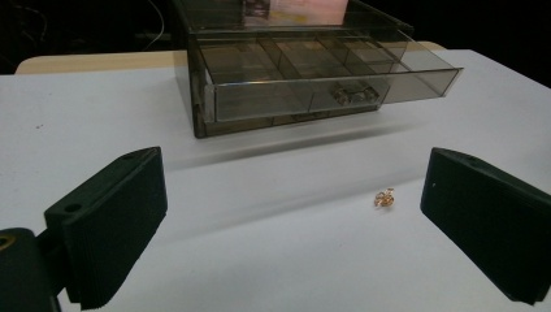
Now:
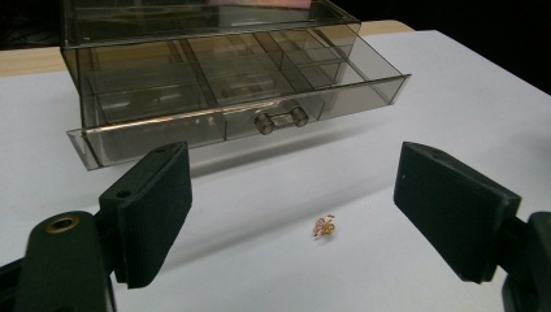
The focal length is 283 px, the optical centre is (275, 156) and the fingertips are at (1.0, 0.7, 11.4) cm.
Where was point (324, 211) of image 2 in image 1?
[383, 188]
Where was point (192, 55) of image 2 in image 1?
[276, 47]
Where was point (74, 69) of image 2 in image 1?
[193, 49]
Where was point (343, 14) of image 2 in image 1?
[397, 22]
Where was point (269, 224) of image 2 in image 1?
[334, 194]
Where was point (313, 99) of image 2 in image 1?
[381, 82]
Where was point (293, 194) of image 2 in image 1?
[352, 172]
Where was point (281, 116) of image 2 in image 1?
[356, 94]
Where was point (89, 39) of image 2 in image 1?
[203, 28]
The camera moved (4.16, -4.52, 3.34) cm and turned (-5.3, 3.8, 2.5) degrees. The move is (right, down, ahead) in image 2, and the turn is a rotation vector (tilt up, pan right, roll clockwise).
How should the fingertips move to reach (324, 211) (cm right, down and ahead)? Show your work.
Match in image 1: (383, 188)
Lens distortion: small
Corrected for the turn = (383, 188) rotated by (5.3, -3.8, -2.5) degrees = (362, 157)
Shift in y = 157 - 211 = -54 px
Pixels from centre = 157 - 156 = 1 px
Depth = (focal length * move down - pixels from centre * move ahead) / shift = (283 * (-4.52) - 1 * 3.34) / (-54) = (-1279.16 - 3.34) / (-54) = -1282.5 / (-54) = 23.8 cm
Right of the camera = (x - centre x) * depth / focal length = (324 - 275) * 23.8 / 283 = 4.1 cm
Down from the camera = (y - centre y) * depth / focal length = (211 - 156) * 23.8 / 283 = 4.6 cm
Offset = (right, down, depth) - fingertips = (4.1, 4.6, 23.8) - (1.0, 0.7, 11.4) = (3.1, 3.9, 12.4) cm
Between the fingers? no
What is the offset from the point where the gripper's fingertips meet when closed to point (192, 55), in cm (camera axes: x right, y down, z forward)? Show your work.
Match in image 1: (276, 47)
Lens distortion: small
Corrected for the turn = (276, 47) rotated by (5.3, -3.8, -2.5) degrees = (251, 16)
Shift in x = 251 - 192 = 59 px
Pixels from centre = 251 - 275 = -24 px
Depth = (focal length * move right - pixels from centre * move ahead) / shift = (283 * 4.16 - (-24) * 3.34) / 59 = (1177.28 - (-80.16)) / 59 = 1257.44 / 59 = 21.3 cm
Right of the camera = (x - centre x) * depth / focal length = (192 - 275) * 21.3 / 283 = -6.2 cm
Down from the camera = (y - centre y) * depth / focal length = (55 - 156) * 21.3 / 283 = -7.6 cm
Offset = (right, down, depth) - fingertips = (-6.2, -7.6, 21.3) - (1.0, 0.7, 11.4) = (-7.2, -8.3, 9.9) cm
Between the fingers? no
